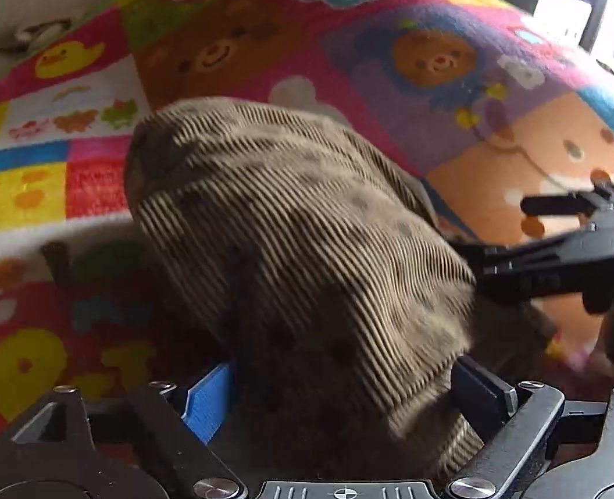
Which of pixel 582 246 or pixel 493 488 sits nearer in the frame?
pixel 493 488

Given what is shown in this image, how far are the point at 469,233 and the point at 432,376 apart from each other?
212 millimetres

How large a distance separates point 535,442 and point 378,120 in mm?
354

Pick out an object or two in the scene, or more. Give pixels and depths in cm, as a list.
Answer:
- tan dotted corduroy garment (296, 246): 14.8 cm
- bright cartoon blanket (23, 199): 24.6 cm

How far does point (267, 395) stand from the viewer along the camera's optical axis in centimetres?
14.0

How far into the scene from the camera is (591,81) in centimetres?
36.9

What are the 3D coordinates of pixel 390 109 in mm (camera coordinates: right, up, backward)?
(76, 131, -387)

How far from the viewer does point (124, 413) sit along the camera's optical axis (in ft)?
0.288

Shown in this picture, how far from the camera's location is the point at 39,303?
188mm

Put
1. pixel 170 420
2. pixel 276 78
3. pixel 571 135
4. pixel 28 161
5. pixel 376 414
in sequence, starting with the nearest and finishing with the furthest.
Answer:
pixel 170 420, pixel 376 414, pixel 28 161, pixel 571 135, pixel 276 78

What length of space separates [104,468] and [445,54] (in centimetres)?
43.1

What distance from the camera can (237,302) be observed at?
0.498ft

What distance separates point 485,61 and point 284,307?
35.7 cm

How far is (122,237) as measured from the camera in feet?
0.784

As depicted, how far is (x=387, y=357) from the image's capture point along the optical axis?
13.3 centimetres

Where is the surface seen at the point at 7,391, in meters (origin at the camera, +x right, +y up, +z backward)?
(-0.130, -0.059, -0.148)

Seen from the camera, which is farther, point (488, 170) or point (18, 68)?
point (18, 68)

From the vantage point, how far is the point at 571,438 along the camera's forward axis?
0.080 metres
